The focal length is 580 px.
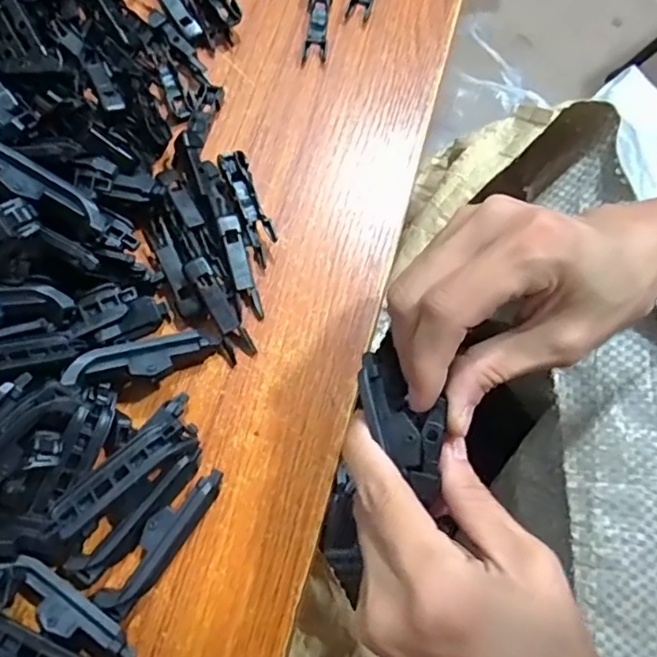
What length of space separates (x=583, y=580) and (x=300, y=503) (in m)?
0.15

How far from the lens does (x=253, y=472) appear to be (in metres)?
0.27

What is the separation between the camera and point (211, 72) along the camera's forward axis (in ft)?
1.08

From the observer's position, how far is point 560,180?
0.36 meters

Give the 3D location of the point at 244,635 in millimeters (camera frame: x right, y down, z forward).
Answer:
(-38, 133, 255)

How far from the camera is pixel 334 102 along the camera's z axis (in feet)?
1.07

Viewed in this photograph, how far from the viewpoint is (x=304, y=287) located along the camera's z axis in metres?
0.30

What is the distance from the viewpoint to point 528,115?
1.121 feet

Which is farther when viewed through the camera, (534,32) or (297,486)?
(534,32)

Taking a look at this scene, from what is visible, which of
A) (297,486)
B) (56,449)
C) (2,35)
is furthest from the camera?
(2,35)

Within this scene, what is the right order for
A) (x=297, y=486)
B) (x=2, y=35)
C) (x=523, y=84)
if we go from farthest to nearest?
(x=523, y=84)
(x=2, y=35)
(x=297, y=486)

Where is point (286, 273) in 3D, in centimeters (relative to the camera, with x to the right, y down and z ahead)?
(-2.3, -2.9, 29.9)

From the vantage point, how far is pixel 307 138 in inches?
12.65

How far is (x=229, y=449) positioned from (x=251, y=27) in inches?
9.75

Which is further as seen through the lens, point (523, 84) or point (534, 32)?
point (534, 32)

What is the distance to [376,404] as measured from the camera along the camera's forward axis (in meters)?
0.23

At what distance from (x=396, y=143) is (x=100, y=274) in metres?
0.17

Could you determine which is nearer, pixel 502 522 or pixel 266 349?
pixel 502 522

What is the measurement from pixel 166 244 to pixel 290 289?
67 millimetres

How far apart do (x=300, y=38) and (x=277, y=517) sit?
267mm

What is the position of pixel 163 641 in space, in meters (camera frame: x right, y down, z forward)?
(-0.073, 0.137, 0.254)

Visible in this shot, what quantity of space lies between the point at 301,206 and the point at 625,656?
268 millimetres

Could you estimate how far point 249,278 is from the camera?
0.29 m
